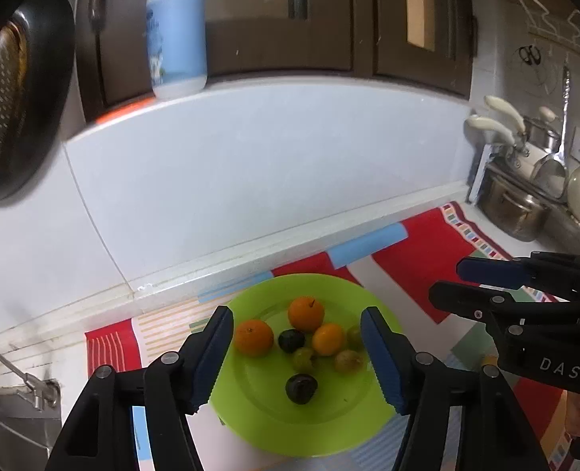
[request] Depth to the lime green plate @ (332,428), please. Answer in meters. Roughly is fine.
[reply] 0.17 m.
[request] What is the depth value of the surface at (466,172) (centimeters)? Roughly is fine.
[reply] 47 cm.
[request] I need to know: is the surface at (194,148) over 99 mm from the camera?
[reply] Yes.
